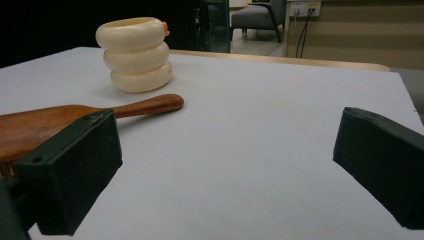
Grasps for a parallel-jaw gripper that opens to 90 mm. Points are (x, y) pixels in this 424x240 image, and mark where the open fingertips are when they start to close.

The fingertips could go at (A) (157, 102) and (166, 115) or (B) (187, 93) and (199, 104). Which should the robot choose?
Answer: A

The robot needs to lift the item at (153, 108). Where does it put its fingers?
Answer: [[119, 125], [185, 100]]

